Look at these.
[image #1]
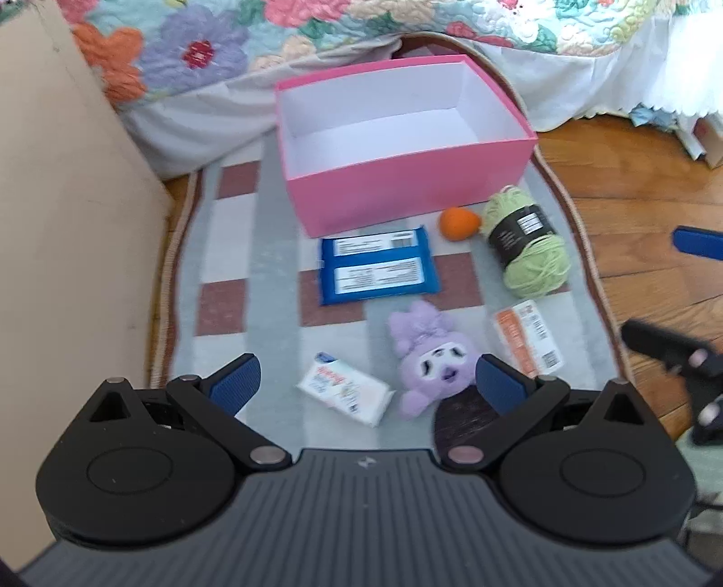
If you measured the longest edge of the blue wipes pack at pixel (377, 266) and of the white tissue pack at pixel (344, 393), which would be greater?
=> The blue wipes pack
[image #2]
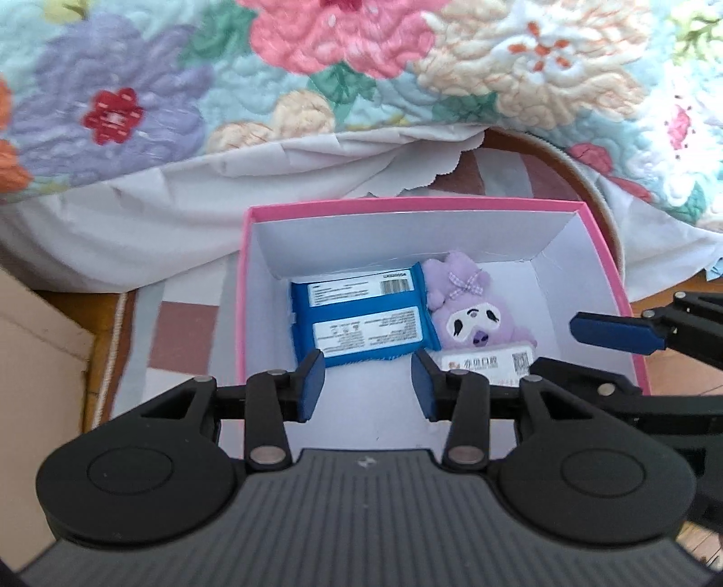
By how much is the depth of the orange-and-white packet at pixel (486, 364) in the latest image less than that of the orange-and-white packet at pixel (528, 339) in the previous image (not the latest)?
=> 0.067 m
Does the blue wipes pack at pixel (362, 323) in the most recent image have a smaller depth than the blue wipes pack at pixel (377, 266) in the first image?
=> Yes
